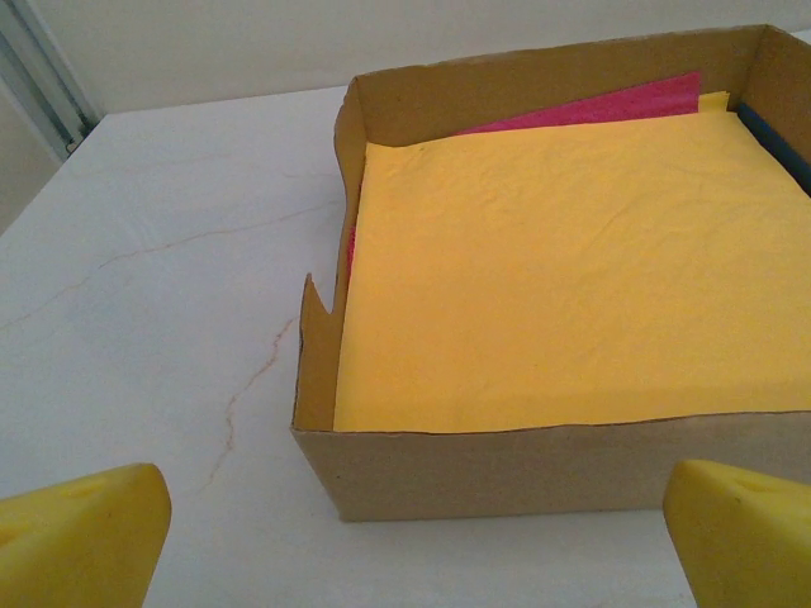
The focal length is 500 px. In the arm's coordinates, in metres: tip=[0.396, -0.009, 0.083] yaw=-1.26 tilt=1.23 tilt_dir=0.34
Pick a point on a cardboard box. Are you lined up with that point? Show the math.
Cardboard box: at (378, 475)
Spot straight below the gripper: (438, 593)
Error right in the picture ≈ -0.012 m
Error up in the picture ≈ 0.018 m
Picture right, in the arm's axes = (cos(yaw), sin(yaw)) = (cos(-1.26), sin(-1.26)) = (0.306, -0.952)
Picture up, in the arm's axes = (-sin(yaw), cos(yaw)) = (0.952, 0.306)
Move = error right · picture right + error up · picture up = -0.012 · (0.306, -0.952) + 0.018 · (0.952, 0.306) = (0.013, 0.017) m
Goal = tip + move = (0.396, -0.009) + (0.013, 0.017) = (0.409, 0.008) m
Length of the move = √(0.013² + 0.017²) = 0.021 m
Lined up (within 0.02 m)? 0.021 ≥ 0.02, so no
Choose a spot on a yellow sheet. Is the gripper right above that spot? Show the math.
Yellow sheet: at (578, 272)
Spot straight below the gripper: (438, 593)
Error right in the picture ≈ 0.063 m
Error up in the picture ≈ 0.110 m
Picture right, in the arm's axes = (cos(yaw), sin(yaw)) = (cos(-1.26), sin(-1.26)) = (0.306, -0.952)
Picture up, in the arm's axes = (-sin(yaw), cos(yaw)) = (0.952, 0.306)
Move = error right · picture right + error up · picture up = 0.063 · (0.306, -0.952) + 0.110 · (0.952, 0.306) = (0.124, -0.026) m
Goal = tip + move = (0.396, -0.009) + (0.124, -0.026) = (0.520, -0.035) m
Length of the move = √(0.124² + (-0.026)²) = 0.127 m
Lined up (within 0.02 m)? 0.127 ≥ 0.02, so no
